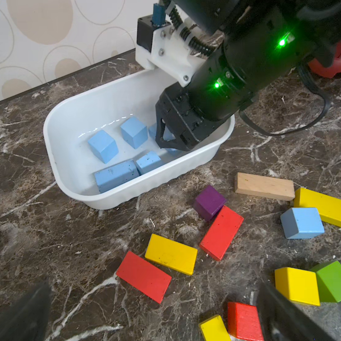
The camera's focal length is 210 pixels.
Gripper needs to go left or right to reach the tray @ (116, 197)?
left
Suppose you drive the end effector forward by 0.1 metres. Would you still come up short of the tray @ (116, 197)? Reply YES or NO.
YES
